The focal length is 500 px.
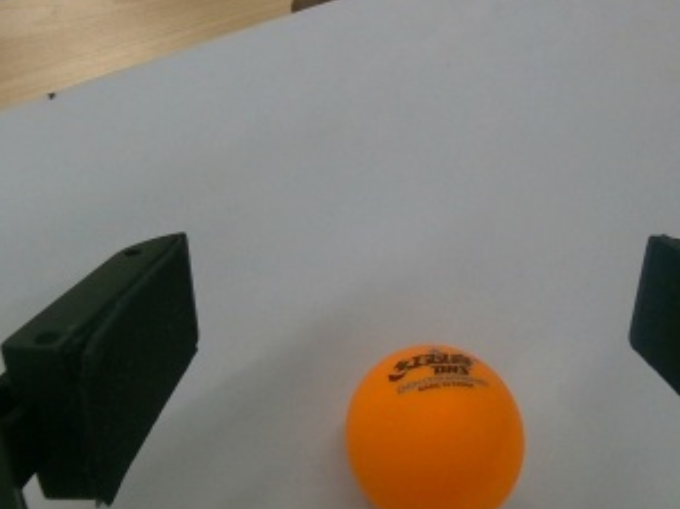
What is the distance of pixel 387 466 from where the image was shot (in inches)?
4.00

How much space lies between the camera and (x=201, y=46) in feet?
0.695

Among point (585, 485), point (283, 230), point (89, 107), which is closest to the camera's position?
point (585, 485)

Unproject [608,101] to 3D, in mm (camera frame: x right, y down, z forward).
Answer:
(125, -71, 222)

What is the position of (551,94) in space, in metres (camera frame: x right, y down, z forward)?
(0.097, -0.073, 0.220)

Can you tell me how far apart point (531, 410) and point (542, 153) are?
0.108 metres

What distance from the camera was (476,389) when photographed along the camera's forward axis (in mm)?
103

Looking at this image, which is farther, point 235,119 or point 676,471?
point 235,119

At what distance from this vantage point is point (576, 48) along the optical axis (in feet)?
0.793

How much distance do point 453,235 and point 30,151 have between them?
0.490 feet

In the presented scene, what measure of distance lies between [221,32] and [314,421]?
207 millimetres

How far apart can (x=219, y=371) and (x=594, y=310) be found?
0.122m

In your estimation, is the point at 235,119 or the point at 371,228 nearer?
the point at 371,228

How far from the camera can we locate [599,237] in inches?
7.03

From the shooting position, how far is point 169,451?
0.417 feet

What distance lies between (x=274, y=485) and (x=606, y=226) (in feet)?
0.484

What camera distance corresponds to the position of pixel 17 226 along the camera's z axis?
158 millimetres

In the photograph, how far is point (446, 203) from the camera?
18.0cm

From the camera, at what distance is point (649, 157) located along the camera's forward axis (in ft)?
0.671

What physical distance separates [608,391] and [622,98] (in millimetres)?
148

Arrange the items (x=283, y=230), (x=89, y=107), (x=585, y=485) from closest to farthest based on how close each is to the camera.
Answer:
1. (x=585, y=485)
2. (x=283, y=230)
3. (x=89, y=107)

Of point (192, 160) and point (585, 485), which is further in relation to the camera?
point (192, 160)

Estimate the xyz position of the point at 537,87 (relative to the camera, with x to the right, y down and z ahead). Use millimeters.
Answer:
(91, -77, 222)
